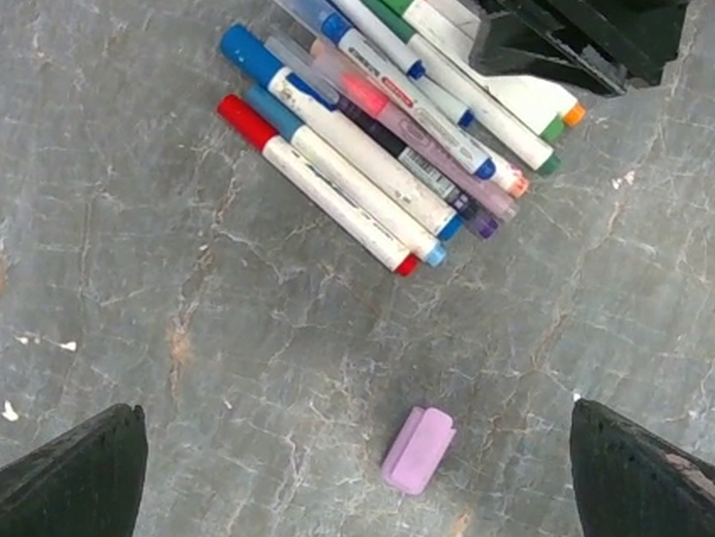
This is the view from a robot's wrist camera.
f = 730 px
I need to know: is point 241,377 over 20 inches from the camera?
no
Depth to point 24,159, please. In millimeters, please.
370 millimeters
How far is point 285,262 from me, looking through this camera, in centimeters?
36.5 centimeters
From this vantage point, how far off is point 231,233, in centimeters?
36.6 centimeters
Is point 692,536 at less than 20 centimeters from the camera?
yes
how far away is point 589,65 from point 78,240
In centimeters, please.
25.3 centimeters
